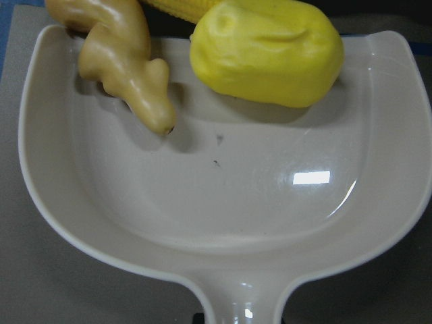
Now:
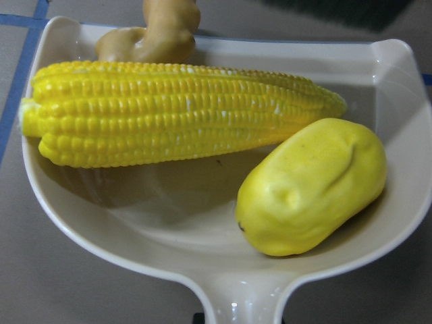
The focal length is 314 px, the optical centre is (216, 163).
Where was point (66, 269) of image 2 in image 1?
[60, 252]
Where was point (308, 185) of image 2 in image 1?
moved
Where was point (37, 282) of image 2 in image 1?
[33, 265]
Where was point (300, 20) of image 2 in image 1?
out of view
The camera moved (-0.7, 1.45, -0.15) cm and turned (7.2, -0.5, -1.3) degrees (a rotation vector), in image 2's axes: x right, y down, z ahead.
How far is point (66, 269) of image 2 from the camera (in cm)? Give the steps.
Match in image 1: (60, 252)
Lens distortion: small
Without the rotation = (60, 252) rotated by (-7.2, 0.5, 1.3) degrees = (54, 292)
Shift in y = 292 − 269 = 23 px
Pixels from centre = 292 − 163 = 129 px
Depth = (focal length × move down − pixels from centre × move ahead) ÷ shift = (314 × 1.45 − 129 × (-0.15)) ÷ 23 = (455.3 − (-19.35)) ÷ 23 = 474.65 ÷ 23 = 20.6 cm
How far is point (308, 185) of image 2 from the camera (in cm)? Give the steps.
Match in image 1: it moved, so can't triangulate
Estimated depth ≈ 15.0 cm
